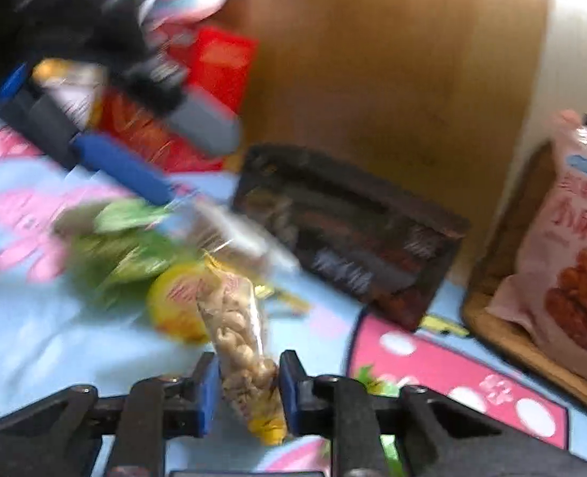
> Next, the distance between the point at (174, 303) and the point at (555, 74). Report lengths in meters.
That's roughly 0.475 meters.
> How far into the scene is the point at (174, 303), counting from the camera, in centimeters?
The point at (174, 303) sits about 21.2 centimeters away.
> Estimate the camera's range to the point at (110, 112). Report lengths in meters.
0.512 meters from the camera.
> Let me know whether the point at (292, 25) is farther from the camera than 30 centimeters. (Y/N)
Y.
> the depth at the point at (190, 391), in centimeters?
Roughly 9.3 centimeters from the viewpoint.
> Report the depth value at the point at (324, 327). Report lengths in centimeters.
About 26.8 centimeters.
